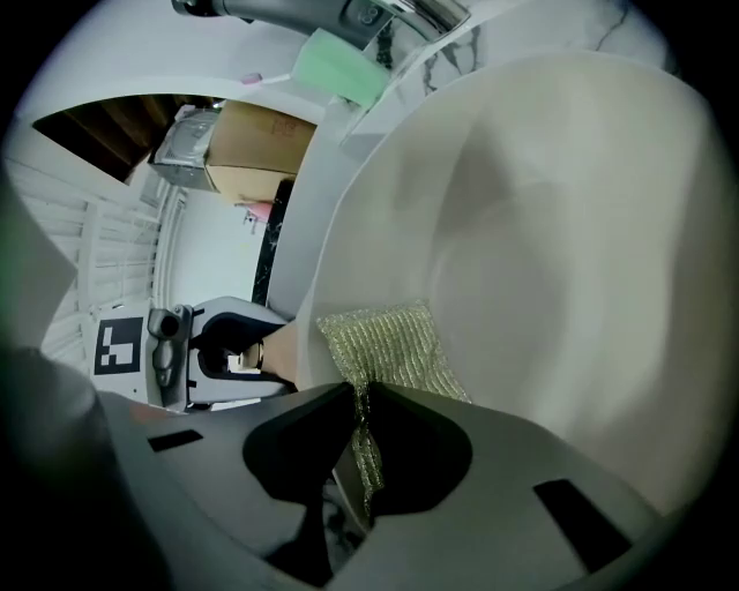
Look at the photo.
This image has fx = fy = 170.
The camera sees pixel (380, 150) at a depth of 118 mm.
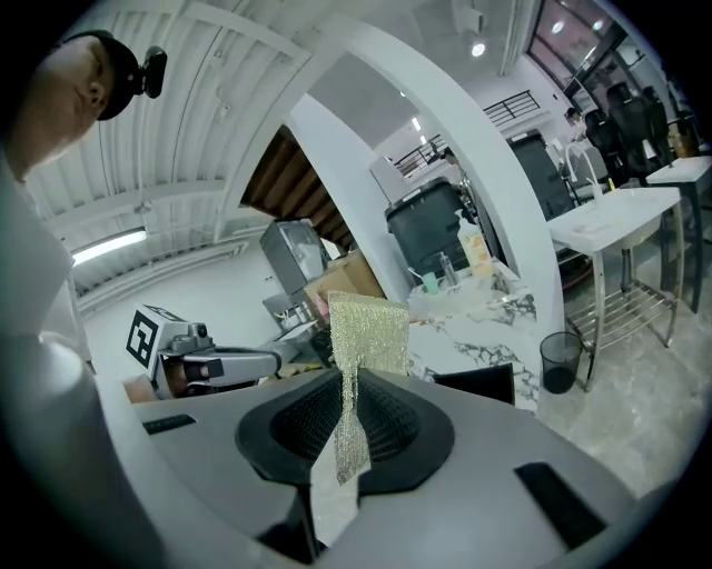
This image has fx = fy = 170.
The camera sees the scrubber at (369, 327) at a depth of 117 mm.
